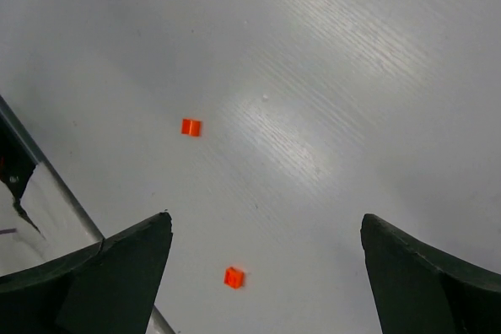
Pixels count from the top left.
1. Is the separation between the small orange-red lego at <233, 276> and the tool tip below 0.1 m?
(a) Yes
(b) No
b
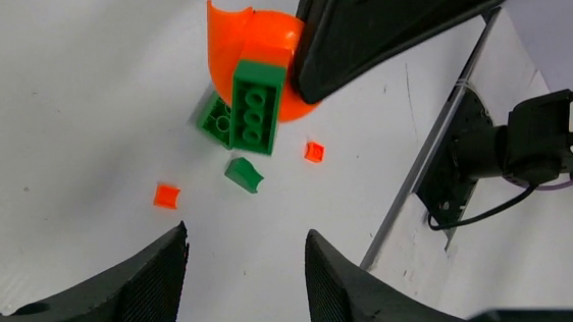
2. Is the separation between the round orange lego at <264, 37> and the tool tip below 0.1 m?
(a) Yes
(b) No
a
